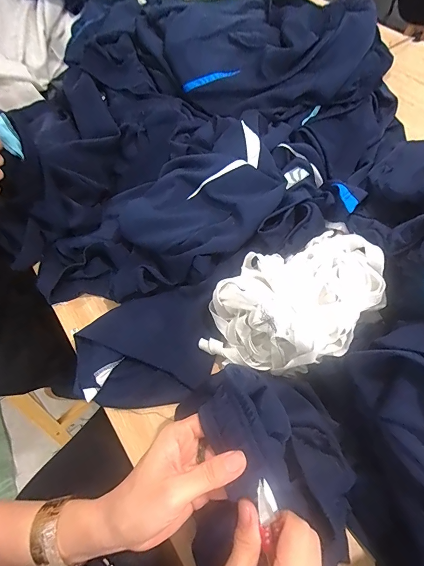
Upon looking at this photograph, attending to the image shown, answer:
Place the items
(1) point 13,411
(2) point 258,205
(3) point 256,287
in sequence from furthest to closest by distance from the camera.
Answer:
(1) point 13,411
(2) point 258,205
(3) point 256,287

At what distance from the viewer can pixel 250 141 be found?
1.793 ft

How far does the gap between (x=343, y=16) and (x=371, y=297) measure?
568mm

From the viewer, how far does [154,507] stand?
0.793 feet

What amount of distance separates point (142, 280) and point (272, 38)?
1.597 ft

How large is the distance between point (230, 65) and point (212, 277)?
414 mm

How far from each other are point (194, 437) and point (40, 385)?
0.46 meters

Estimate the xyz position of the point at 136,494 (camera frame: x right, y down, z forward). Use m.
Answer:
(-0.054, 0.152, 0.249)

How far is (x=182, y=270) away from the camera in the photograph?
52.0 cm

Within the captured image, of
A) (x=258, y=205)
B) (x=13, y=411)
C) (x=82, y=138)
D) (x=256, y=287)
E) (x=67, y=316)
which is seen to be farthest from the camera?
(x=13, y=411)

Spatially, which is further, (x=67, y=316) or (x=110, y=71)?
(x=110, y=71)

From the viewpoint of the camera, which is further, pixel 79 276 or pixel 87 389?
pixel 79 276

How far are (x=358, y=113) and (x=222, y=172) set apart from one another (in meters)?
0.37

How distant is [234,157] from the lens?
0.53m

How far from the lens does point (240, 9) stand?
0.71m

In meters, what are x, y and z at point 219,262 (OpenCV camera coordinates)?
(0.011, -0.031, 0.518)

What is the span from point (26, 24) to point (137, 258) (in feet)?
2.65

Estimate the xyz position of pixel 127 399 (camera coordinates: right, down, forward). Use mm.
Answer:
(-121, 168, 499)

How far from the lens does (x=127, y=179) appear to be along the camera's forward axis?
65.8cm

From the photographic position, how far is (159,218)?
0.55 m

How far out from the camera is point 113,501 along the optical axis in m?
0.26

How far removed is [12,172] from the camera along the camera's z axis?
1.876 feet

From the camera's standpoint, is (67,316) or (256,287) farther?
(67,316)
